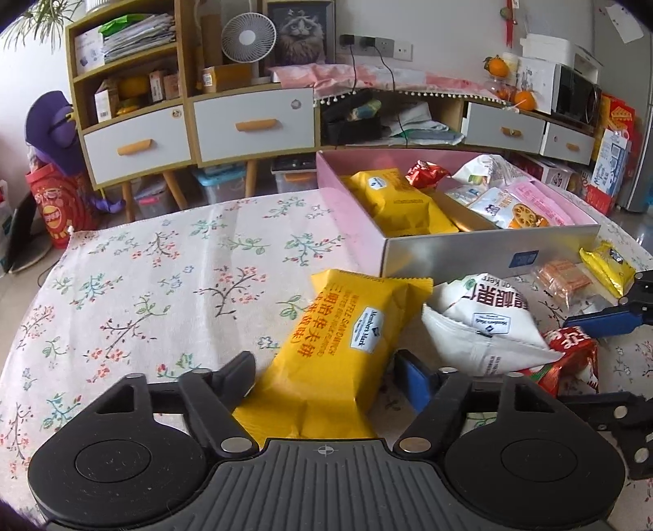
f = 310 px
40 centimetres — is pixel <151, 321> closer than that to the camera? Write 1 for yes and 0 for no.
1
